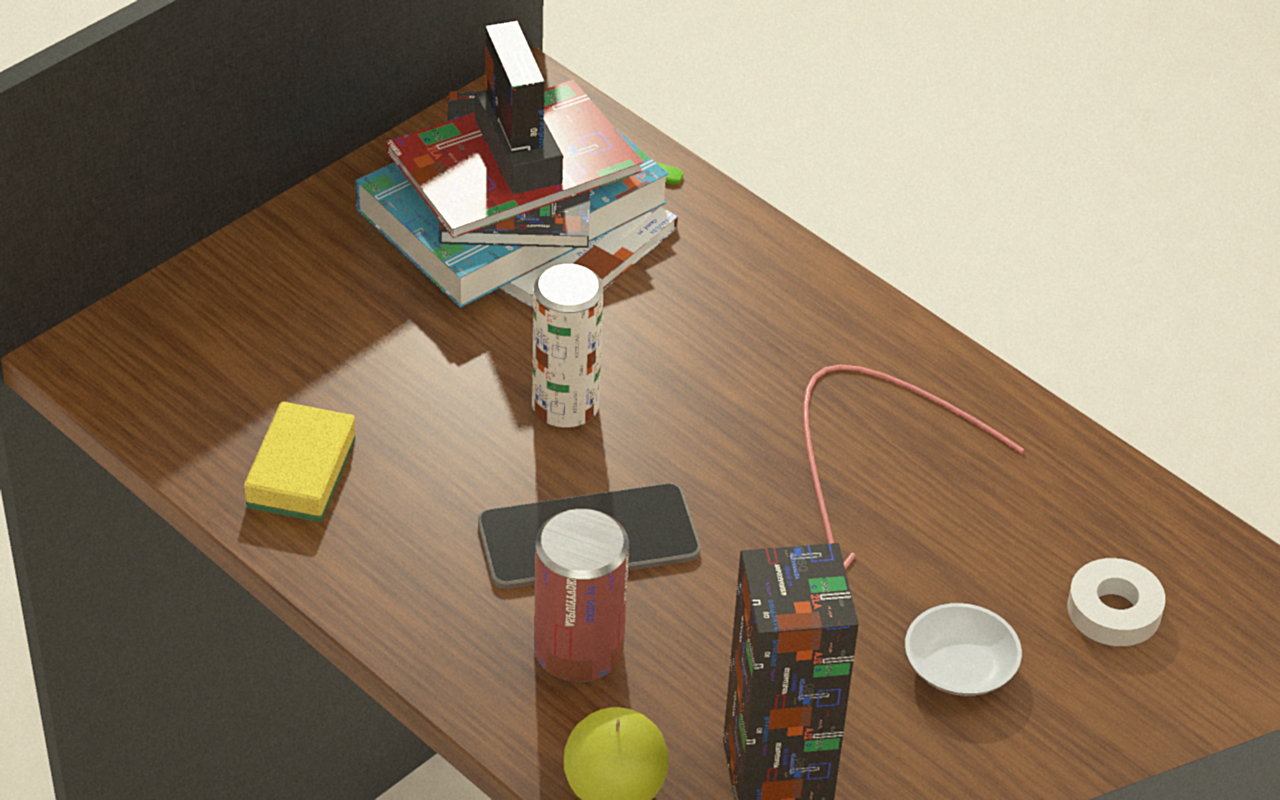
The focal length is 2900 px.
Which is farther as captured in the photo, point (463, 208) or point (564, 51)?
point (564, 51)

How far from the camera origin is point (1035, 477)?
2.266m

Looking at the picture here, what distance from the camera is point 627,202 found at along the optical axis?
242.1 centimetres

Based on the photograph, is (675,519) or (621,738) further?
(675,519)

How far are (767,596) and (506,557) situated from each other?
1.098 ft

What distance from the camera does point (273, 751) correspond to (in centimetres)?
294.9

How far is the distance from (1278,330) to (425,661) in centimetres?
191.5

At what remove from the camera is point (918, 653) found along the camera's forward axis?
2.125 meters

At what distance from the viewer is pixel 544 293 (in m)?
2.197

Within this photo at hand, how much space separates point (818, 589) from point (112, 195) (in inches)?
28.88

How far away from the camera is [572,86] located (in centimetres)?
246.8

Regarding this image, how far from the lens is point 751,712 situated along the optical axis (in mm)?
1935

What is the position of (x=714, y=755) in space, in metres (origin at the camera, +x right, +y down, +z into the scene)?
(0.053, 0.253, 2.063)

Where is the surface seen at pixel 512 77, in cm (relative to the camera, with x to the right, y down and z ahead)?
(-10.2, -25.8, 231.3)

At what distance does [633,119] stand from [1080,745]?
75.6 centimetres

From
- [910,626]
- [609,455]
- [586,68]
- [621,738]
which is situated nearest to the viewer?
[621,738]

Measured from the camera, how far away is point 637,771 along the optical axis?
1.982 meters
